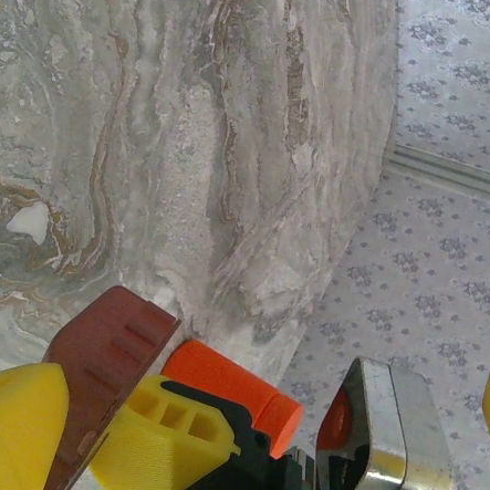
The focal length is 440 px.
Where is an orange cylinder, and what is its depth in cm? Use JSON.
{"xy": [236, 385], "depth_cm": 33.8}
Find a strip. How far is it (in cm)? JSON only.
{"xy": [108, 346], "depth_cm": 10.6}
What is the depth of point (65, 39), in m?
0.177
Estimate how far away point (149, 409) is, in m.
0.158
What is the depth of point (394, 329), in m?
0.754
